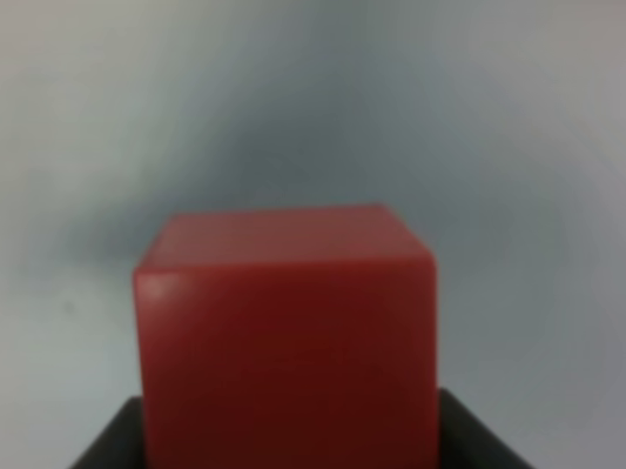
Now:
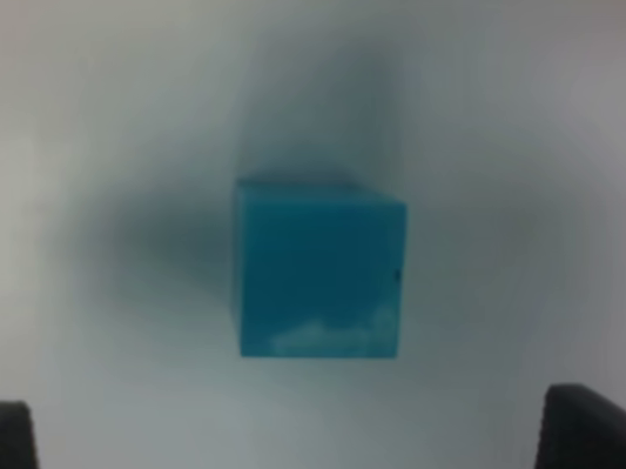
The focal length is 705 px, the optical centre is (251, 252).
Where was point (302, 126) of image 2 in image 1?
out of view
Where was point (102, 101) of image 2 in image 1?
out of view
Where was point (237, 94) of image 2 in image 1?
out of view
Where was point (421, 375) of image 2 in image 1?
out of view
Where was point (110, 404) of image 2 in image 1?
out of view
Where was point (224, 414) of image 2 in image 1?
out of view
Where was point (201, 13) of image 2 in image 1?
out of view
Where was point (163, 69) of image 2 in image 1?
out of view
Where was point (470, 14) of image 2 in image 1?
out of view
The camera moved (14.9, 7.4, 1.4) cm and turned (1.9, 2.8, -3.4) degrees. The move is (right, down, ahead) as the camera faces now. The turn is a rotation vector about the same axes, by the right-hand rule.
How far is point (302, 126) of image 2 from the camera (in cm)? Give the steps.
In image 1: out of view, so can't triangulate
Estimated depth ~ 19.8 cm
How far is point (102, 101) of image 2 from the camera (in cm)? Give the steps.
In image 1: out of view, so can't triangulate
Estimated depth ~ 19.2 cm
